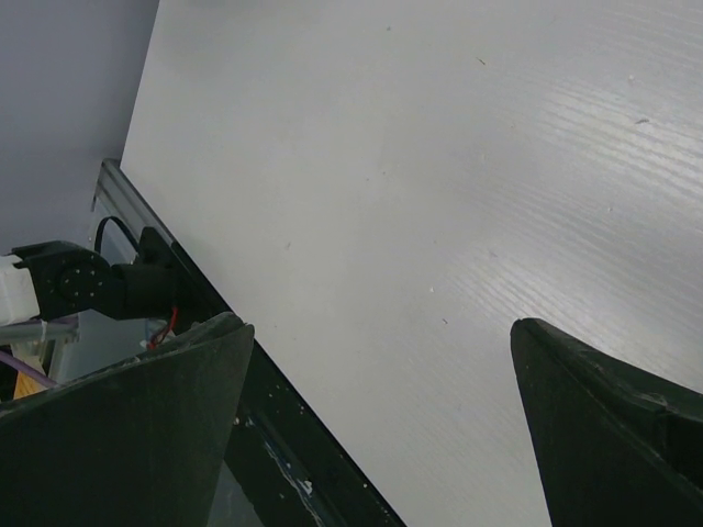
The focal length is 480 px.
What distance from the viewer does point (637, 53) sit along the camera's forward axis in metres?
0.231

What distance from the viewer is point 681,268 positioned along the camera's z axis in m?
0.217

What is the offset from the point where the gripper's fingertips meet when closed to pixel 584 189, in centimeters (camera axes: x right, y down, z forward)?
(11.9, -5.8, 10.1)

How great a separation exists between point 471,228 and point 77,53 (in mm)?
618

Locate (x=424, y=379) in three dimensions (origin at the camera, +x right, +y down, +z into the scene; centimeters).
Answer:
(5.1, 8.0, 32.6)

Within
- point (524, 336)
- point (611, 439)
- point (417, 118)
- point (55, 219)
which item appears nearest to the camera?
point (611, 439)

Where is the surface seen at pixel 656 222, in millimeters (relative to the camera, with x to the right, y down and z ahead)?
(153, -21, 225)

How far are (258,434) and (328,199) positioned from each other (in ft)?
0.775

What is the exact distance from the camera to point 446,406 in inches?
12.35

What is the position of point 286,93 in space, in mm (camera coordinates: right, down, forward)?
(-59, -156, 438)

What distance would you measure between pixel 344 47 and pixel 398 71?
67 millimetres

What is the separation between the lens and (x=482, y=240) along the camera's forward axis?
0.295m

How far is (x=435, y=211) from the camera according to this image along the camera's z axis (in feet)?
1.053

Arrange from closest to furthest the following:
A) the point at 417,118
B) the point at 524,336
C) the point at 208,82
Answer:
1. the point at 524,336
2. the point at 417,118
3. the point at 208,82

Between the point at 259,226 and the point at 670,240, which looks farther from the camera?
the point at 259,226

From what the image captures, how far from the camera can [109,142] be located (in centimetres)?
74.1

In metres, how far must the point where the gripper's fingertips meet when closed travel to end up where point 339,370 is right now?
0.247

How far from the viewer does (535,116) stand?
27.1 cm

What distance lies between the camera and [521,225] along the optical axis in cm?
27.7

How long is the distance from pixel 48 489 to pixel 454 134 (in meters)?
0.292

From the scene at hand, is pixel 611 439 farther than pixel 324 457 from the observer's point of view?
No

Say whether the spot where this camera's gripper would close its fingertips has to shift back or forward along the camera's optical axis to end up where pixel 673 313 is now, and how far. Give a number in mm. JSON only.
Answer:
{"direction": "forward", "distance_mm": 71}

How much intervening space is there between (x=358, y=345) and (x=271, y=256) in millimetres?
135

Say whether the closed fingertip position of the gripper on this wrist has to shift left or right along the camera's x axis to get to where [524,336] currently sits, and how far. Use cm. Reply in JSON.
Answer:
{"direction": "right", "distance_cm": 4.0}

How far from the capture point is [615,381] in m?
0.085

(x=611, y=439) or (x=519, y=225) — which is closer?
(x=611, y=439)

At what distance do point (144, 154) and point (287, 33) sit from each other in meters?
0.316
